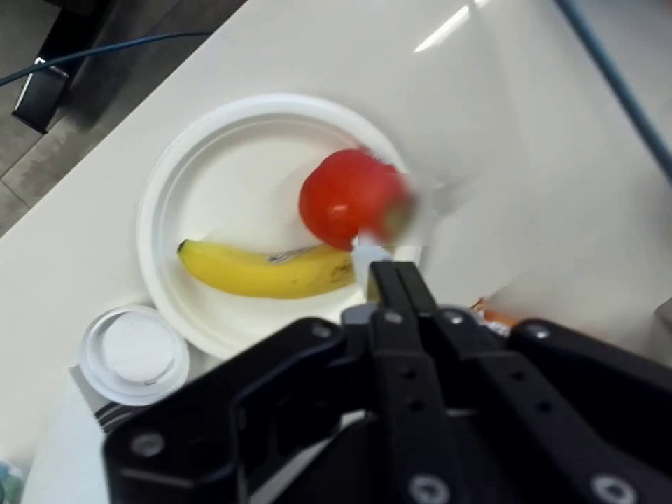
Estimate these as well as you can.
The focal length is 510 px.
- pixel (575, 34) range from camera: 40.5 cm
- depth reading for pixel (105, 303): 42.7 cm
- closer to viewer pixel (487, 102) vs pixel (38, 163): pixel (487, 102)
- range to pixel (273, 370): 10.7 cm
